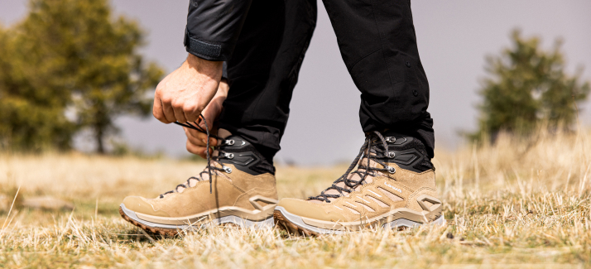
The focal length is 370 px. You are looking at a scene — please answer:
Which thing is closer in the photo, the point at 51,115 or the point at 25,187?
the point at 25,187

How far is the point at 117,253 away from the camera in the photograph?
115 centimetres

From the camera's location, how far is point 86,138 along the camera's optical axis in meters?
17.5

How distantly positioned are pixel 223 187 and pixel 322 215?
0.53 metres

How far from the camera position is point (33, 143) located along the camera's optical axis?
56.4 feet

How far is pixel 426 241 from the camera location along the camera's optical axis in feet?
3.37

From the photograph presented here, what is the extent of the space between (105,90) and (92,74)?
0.87m

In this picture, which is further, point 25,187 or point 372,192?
point 25,187

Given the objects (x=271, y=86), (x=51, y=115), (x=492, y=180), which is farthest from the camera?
(x=51, y=115)

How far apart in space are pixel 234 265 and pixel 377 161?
812 mm

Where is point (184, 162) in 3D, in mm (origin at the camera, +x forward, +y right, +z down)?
(14516, -4331, 1095)

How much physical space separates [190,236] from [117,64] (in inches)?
689

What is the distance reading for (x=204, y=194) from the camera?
163 centimetres

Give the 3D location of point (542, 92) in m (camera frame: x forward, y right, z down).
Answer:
(18.88, 12.50, -2.14)

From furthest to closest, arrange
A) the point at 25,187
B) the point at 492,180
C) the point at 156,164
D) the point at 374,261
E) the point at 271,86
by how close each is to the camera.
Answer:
the point at 156,164 → the point at 25,187 → the point at 492,180 → the point at 271,86 → the point at 374,261

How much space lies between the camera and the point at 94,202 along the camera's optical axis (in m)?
4.36

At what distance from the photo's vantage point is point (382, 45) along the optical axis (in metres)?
1.42

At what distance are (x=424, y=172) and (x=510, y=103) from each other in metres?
20.2

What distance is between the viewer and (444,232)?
1.17m

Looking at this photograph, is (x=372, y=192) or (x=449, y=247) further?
(x=372, y=192)

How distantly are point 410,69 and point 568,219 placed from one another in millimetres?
800

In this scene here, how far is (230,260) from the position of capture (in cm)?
96

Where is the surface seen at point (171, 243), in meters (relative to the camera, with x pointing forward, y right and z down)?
(1.34, -0.44, 0.39)
